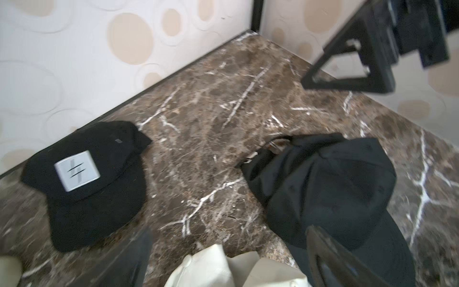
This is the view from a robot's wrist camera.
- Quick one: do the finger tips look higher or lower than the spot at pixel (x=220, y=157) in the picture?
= Lower
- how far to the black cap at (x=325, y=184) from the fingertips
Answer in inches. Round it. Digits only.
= 7
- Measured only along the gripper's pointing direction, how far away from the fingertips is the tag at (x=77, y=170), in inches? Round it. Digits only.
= 6
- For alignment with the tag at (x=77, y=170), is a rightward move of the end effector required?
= Nope
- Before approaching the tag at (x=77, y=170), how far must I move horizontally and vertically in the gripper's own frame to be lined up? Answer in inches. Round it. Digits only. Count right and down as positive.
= -10, 3
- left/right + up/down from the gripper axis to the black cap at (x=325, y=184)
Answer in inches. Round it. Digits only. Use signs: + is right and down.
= 5, 2
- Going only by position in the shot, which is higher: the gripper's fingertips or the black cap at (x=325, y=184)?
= The black cap at (x=325, y=184)
